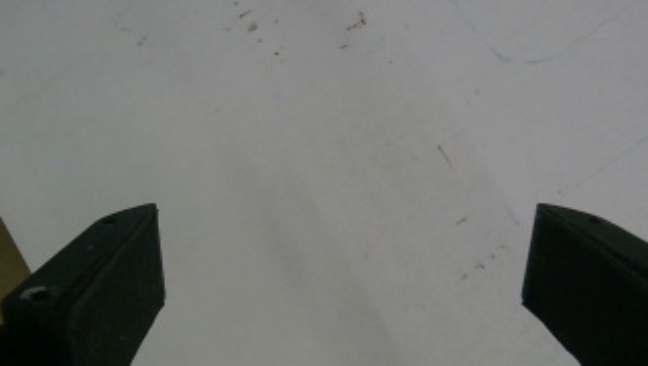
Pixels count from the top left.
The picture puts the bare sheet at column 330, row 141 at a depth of 10 inches.
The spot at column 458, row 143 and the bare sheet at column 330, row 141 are 3 inches apart.
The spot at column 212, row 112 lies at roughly 10 inches from the camera.
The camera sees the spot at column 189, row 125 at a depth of 10 inches.
